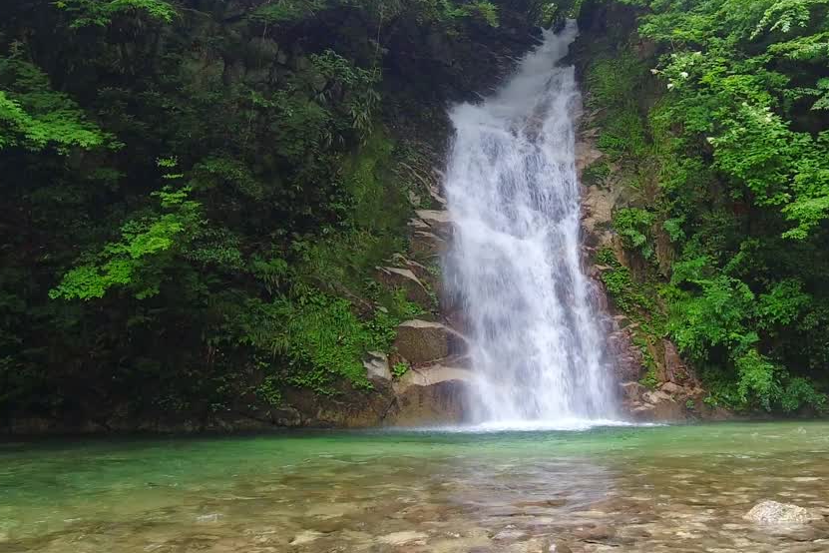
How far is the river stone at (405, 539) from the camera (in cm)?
359.8
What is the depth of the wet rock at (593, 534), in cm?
355.5
